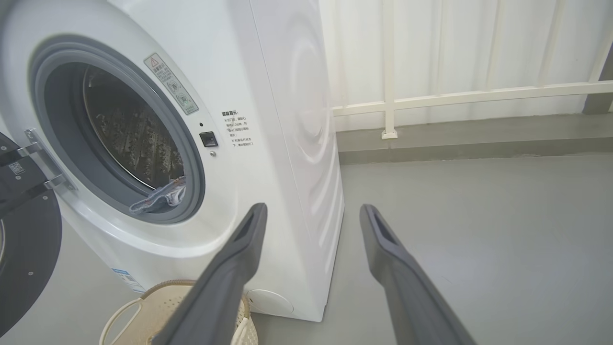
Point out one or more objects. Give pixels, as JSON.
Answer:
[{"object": "black door", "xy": [24, 249]}]

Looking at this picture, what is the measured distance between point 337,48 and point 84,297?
1.339 metres

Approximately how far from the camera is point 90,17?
28.0 centimetres

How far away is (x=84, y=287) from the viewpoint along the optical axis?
790 mm

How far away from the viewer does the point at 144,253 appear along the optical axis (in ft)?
1.760

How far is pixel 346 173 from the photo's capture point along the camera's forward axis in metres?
1.115

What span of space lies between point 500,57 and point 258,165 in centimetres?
115.9

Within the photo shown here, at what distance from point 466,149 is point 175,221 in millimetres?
1095

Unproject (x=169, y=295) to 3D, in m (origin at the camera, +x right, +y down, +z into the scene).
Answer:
(-0.337, 0.256, 0.571)

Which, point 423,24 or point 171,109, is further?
point 423,24

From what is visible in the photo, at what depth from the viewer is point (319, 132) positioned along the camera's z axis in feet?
1.760

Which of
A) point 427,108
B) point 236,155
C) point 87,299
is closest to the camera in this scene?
point 236,155

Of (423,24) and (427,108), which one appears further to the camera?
(427,108)

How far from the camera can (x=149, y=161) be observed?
535mm

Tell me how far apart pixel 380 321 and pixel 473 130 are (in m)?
0.983

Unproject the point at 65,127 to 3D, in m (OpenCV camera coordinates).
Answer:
(-0.461, -0.121, 0.434)

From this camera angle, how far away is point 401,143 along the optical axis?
109.5 cm

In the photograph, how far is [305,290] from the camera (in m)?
0.465
